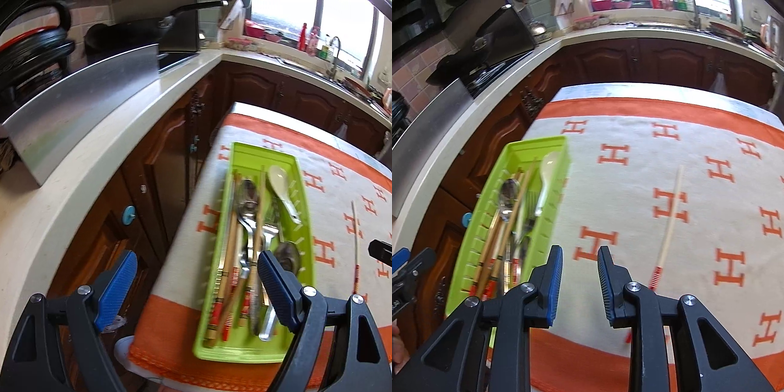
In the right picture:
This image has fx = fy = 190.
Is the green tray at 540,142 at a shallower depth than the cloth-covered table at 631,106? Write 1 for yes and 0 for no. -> 1
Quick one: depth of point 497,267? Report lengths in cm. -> 21.1 centimeters
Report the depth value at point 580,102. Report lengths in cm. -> 40.3 centimeters
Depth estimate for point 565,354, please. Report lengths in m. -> 0.152 meters
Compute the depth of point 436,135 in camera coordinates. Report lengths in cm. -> 29.6 centimeters
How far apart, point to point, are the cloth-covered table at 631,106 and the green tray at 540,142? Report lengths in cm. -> 21.1 centimeters
